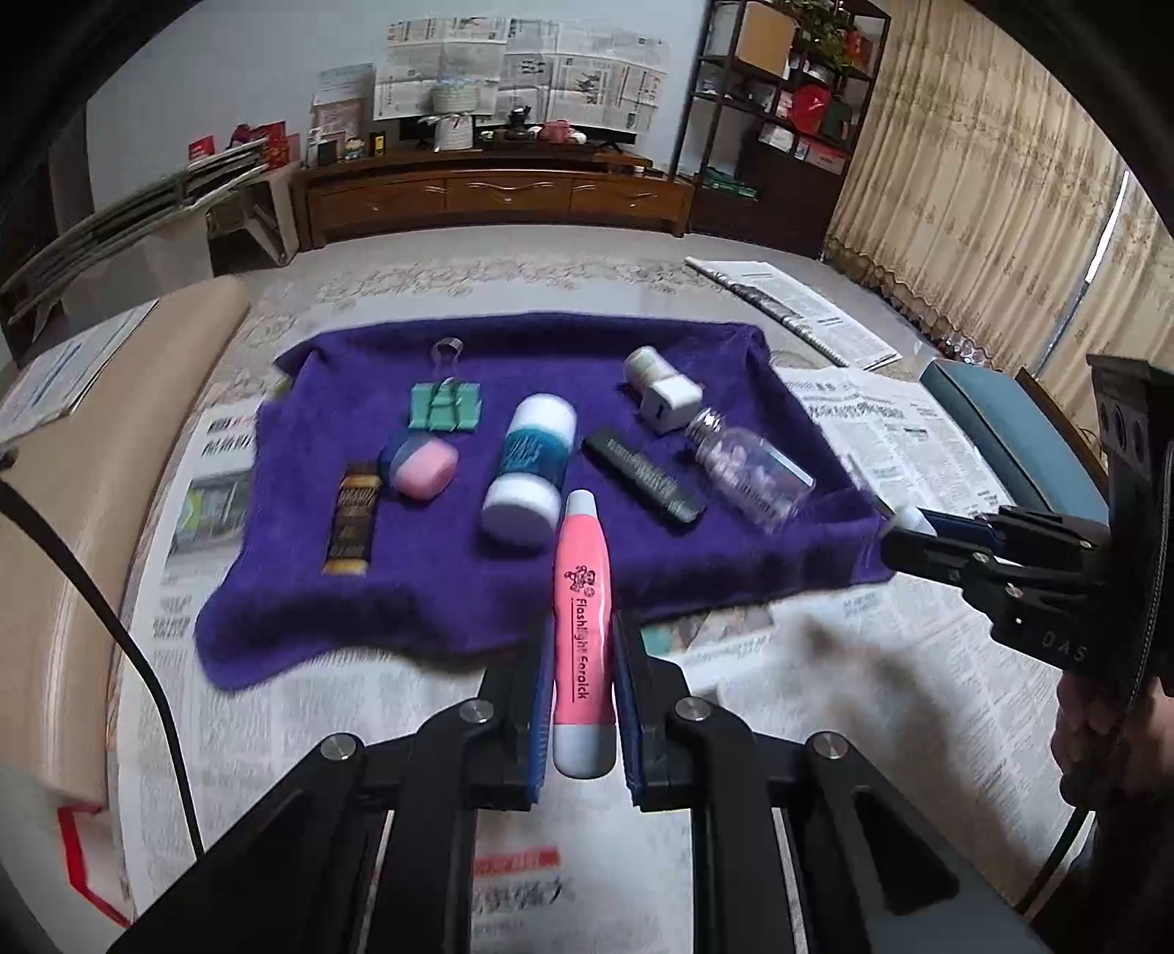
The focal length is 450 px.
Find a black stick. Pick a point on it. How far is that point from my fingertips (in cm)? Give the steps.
Where the fingertips would meet: pixel (579, 628), depth ~ 13.1 cm
Black stick: pixel (640, 478), depth ~ 24.4 cm
Forward = object depth - fingertip depth = 24.4 - 13.1 = 11.3 cm
Right of the fingertips ~ 3.3 cm
Down from the fingertips ~ -5.3 cm
Straight-line distance = sqrt(forward**2 + right**2 + down**2) = sqrt(11.3**2 + 3.3**2 + (-5.3)**2) = 12.9 cm
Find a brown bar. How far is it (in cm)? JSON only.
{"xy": [354, 518], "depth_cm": 20.2}
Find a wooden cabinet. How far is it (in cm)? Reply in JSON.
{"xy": [492, 195], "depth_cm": 157.7}
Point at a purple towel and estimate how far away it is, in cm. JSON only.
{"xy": [309, 588], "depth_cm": 15.5}
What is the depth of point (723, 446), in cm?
25.1
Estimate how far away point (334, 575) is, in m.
0.16
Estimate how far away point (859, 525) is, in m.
0.21
